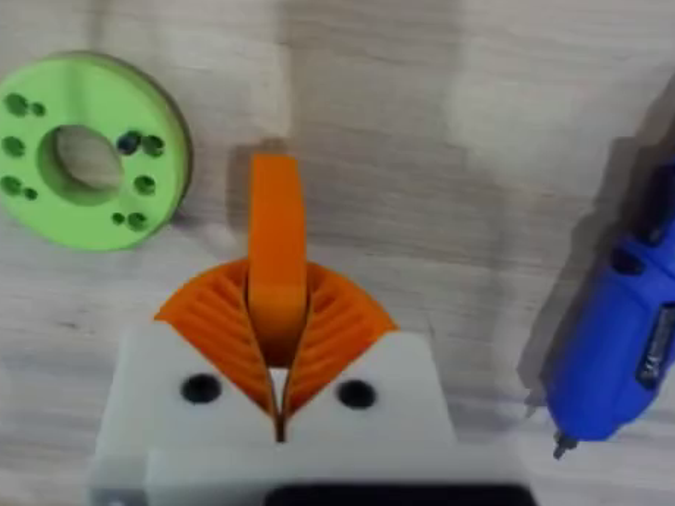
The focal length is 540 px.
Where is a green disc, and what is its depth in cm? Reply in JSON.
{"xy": [75, 90], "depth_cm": 21.8}
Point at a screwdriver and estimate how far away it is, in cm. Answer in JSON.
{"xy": [662, 280], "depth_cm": 23.5}
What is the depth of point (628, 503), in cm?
36.6
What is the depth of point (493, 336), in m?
0.30
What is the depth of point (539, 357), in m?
0.31
